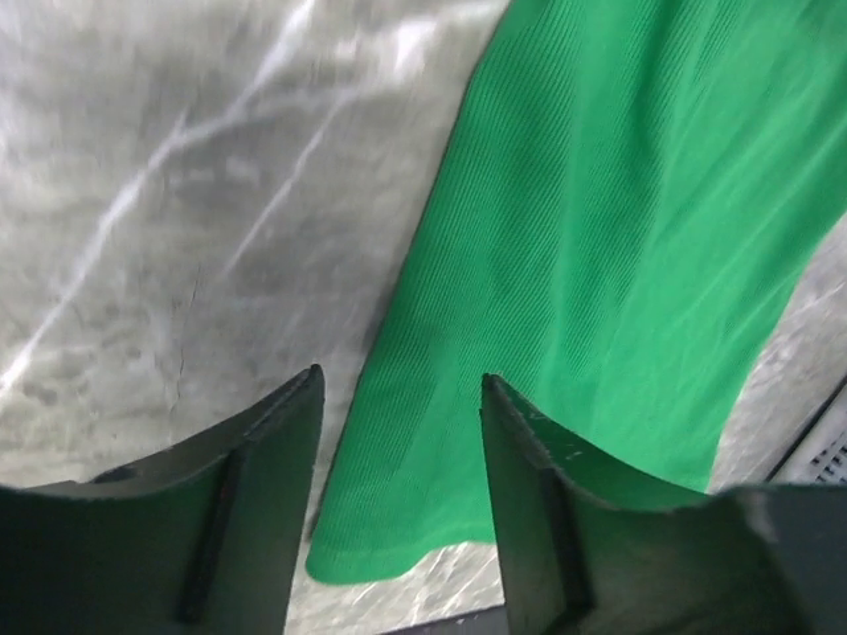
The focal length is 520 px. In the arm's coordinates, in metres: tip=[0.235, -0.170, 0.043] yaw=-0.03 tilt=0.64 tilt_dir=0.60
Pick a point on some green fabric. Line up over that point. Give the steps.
Green fabric: at (639, 191)
Going straight down, the gripper lands at: (354, 331)
Error right in the picture ≈ 0.109 m
Error up in the picture ≈ 0.037 m
Picture right, in the arm's axes = (cos(yaw), sin(yaw)) = (cos(-0.03), sin(-0.03)) = (1.000, -0.030)
Picture up, in the arm's axes = (-sin(yaw), cos(yaw)) = (0.030, 1.000)
Move = error right * picture right + error up * picture up = 0.109 * (1.000, -0.030) + 0.037 * (0.030, 1.000) = (0.110, 0.034) m
Target = tip + move = (0.235, -0.170) + (0.110, 0.034) = (0.345, -0.136) m
Length of the move = sqrt(0.110^2 + 0.034^2) = 0.115 m
Lined up before moving (within 0.02 m)? 0.115 >= 0.02, so no
